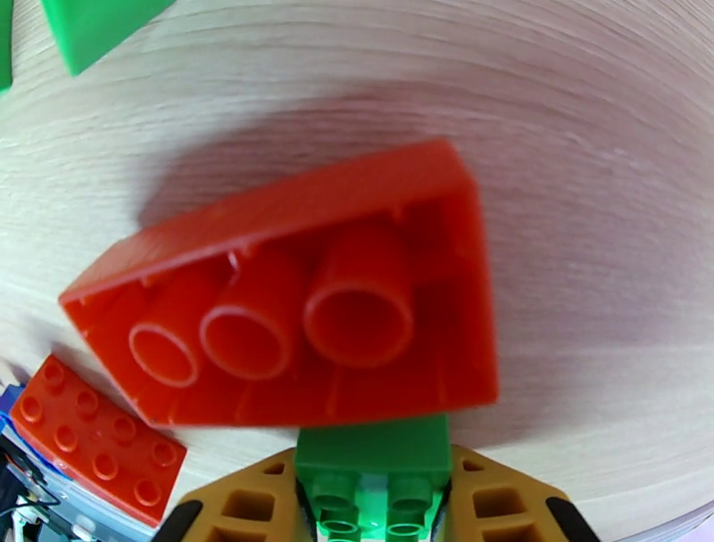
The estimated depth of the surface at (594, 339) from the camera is 7.0 centimeters.
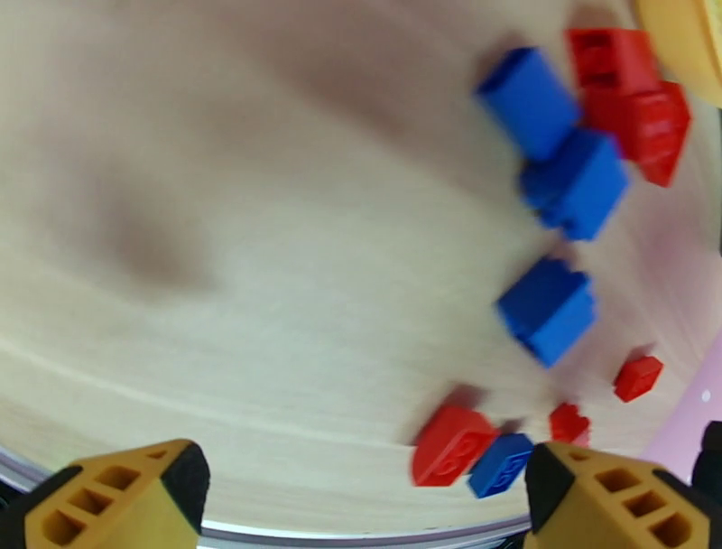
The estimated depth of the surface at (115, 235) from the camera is 10.9 centimeters.
